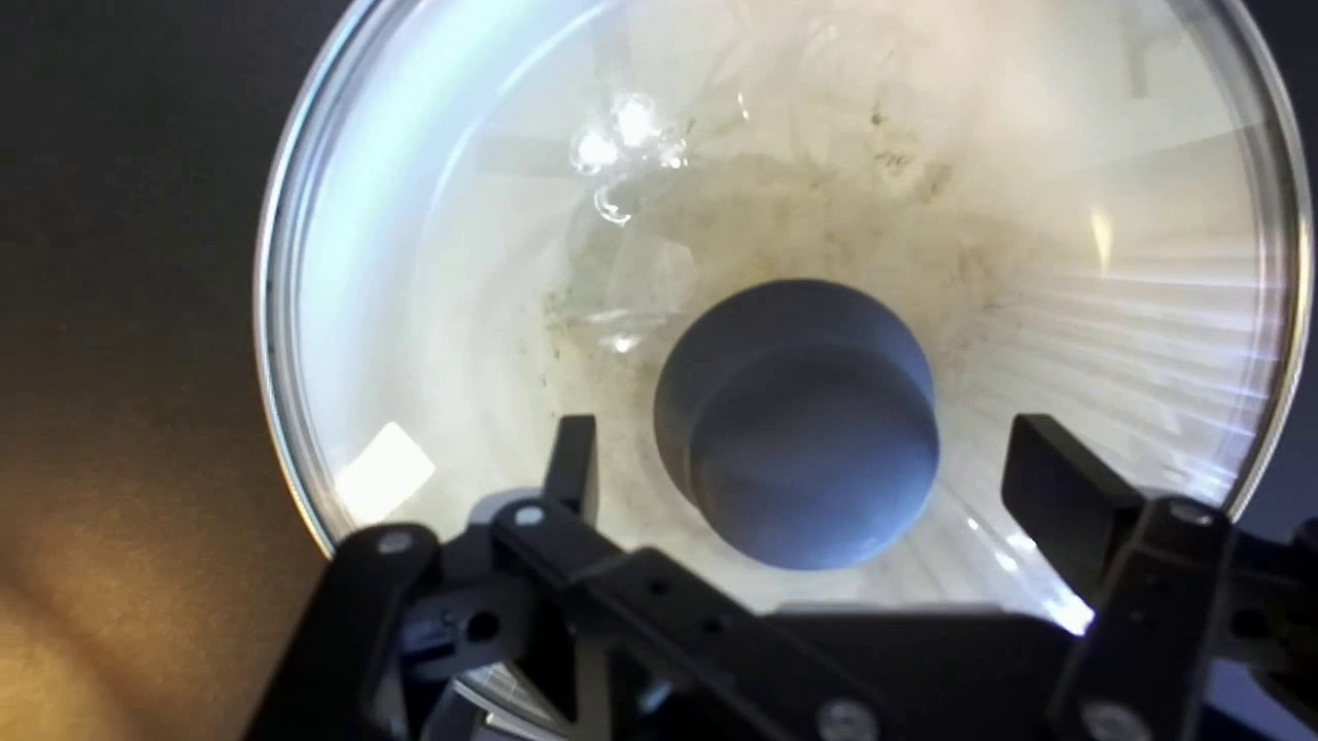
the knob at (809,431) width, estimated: 6.1 cm
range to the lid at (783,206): 25.8 cm
